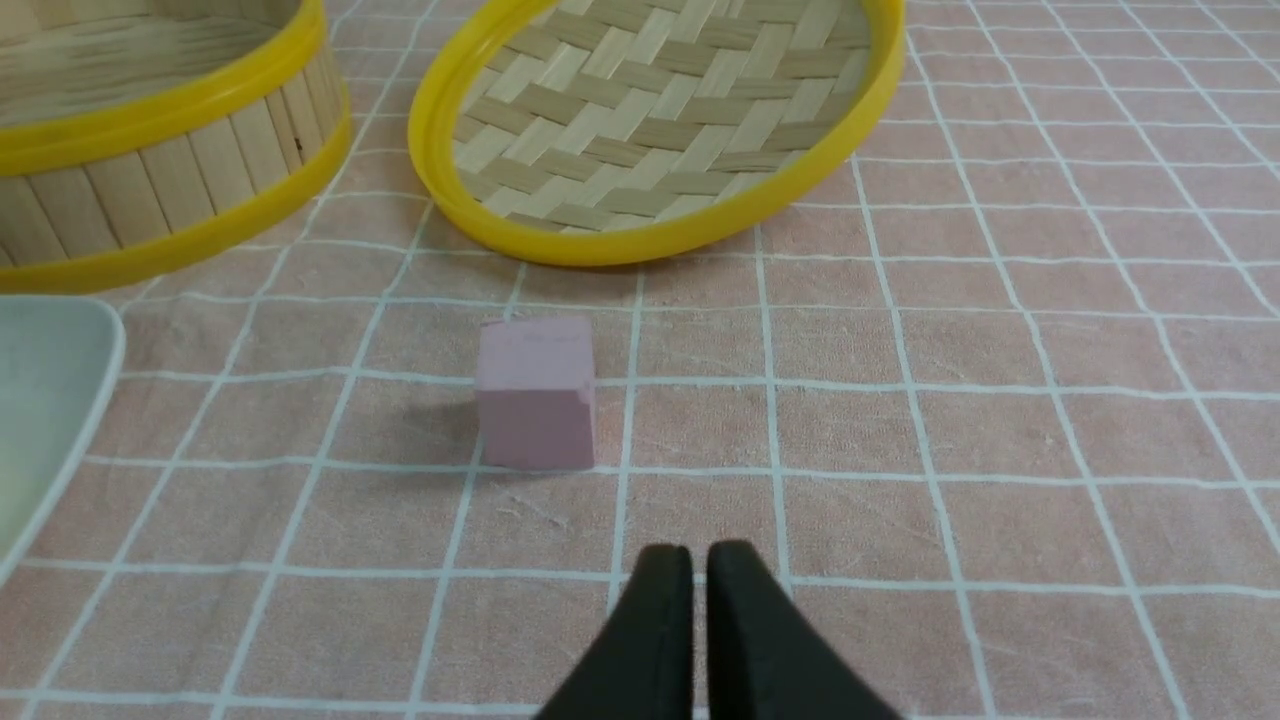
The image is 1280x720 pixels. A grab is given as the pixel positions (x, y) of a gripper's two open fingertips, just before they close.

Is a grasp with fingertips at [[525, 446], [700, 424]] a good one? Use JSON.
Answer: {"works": false, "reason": "finger_hits_object"}

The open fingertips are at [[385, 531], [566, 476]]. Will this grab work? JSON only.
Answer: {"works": false, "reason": "finger_hits_object"}

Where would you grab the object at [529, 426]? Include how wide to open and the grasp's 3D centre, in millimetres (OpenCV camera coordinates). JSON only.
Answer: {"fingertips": [[454, 421], [628, 409]], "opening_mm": 56, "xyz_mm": [-38, 12, 292]}

